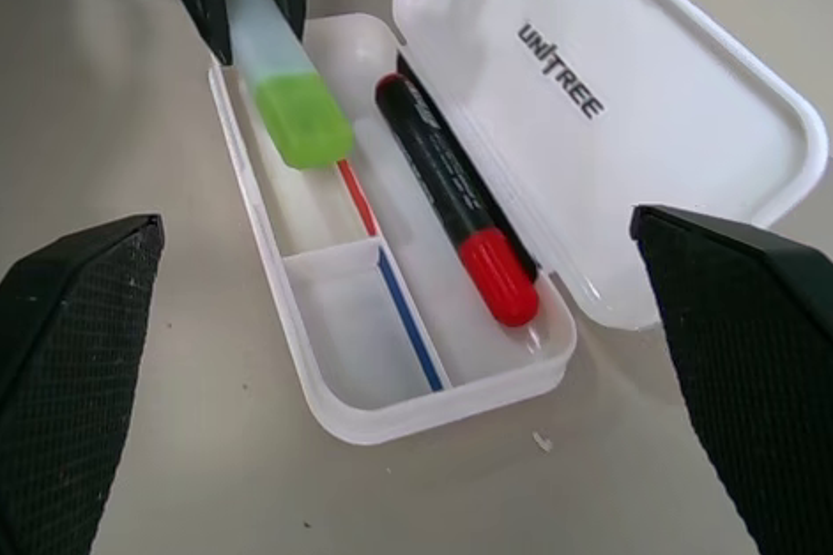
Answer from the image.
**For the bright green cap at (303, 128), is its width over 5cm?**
nope

